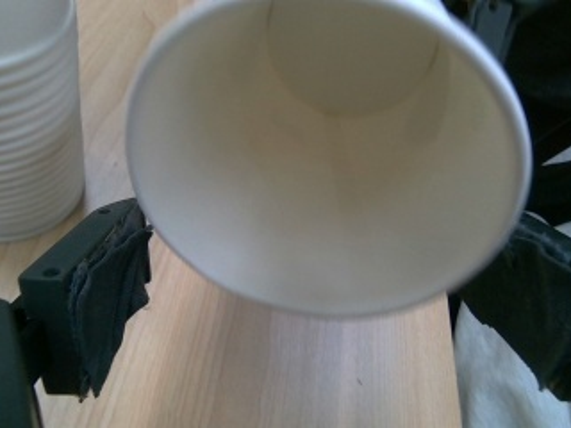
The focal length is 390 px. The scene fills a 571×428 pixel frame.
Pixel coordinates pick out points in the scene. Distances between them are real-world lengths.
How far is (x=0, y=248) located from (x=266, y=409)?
144 millimetres

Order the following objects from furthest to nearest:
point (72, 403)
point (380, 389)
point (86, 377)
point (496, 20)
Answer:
point (380, 389)
point (72, 403)
point (496, 20)
point (86, 377)

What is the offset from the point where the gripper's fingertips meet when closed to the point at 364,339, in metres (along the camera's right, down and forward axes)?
(0.041, 0.068, 0.106)

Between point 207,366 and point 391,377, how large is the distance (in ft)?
0.330

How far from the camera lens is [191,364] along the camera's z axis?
176 millimetres

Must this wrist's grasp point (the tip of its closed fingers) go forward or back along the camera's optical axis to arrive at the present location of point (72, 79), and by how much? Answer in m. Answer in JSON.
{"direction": "forward", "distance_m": 0.024}

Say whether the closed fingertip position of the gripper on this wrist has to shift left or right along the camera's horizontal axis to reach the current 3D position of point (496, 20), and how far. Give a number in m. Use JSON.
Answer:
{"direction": "right", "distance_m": 0.056}

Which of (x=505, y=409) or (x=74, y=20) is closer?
(x=74, y=20)

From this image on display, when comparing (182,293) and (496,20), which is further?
(182,293)

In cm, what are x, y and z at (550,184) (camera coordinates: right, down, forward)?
(23.0, -2.6, 34.9)

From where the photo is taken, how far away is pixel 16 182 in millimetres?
144

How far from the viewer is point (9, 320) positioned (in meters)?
0.059

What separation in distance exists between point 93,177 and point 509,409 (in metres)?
0.261

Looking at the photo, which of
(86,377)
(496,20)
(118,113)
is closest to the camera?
(86,377)

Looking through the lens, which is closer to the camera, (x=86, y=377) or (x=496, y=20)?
(x=86, y=377)

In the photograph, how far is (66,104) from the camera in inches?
5.46

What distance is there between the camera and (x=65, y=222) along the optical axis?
0.187 meters

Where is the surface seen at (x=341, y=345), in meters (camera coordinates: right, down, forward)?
(0.030, 0.071, 0.211)

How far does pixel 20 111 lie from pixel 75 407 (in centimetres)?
11.6

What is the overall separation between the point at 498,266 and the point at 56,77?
14.0 centimetres

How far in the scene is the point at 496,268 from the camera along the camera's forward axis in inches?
3.32

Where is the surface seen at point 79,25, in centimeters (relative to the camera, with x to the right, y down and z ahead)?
(-14.3, -13.1, 25.9)

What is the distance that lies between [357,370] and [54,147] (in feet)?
0.587

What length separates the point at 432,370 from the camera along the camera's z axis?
0.225m

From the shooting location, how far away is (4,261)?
0.168 m

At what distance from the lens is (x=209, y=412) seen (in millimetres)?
169

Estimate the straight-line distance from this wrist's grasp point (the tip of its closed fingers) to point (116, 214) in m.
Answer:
0.049
